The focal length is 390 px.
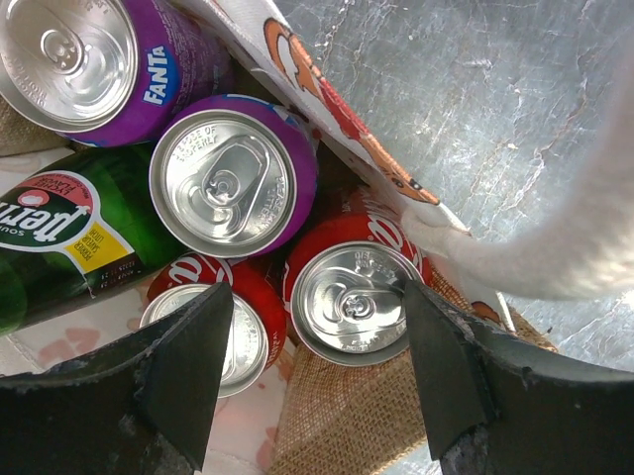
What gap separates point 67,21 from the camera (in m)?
0.126

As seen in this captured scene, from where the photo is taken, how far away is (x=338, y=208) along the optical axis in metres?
0.173

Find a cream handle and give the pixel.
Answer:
(555, 247)

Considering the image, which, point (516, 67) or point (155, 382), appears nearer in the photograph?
point (155, 382)

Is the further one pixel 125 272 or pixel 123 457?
pixel 125 272

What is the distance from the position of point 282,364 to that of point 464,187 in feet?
0.527

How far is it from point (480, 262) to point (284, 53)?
74 millimetres

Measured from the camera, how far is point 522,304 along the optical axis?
274mm

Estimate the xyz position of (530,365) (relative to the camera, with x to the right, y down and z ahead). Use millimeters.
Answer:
(38, 24, 70)

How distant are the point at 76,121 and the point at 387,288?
12.9cm

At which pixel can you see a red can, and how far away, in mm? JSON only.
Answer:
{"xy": [351, 299], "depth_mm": 149}

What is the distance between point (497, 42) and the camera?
0.739ft

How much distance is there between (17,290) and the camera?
0.124 m

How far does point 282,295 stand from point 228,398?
7.4 cm

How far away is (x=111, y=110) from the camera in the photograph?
137mm

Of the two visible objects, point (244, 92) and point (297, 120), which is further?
point (244, 92)

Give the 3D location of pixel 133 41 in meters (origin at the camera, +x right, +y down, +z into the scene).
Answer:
(-0.064, -0.066, 0.129)

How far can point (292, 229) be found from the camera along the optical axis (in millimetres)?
150

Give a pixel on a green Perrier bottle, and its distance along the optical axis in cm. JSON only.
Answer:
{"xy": [69, 232], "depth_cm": 13.8}

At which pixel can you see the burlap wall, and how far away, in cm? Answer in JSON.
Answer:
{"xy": [346, 407], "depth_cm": 15.5}

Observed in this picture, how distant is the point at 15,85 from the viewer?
5.20 inches
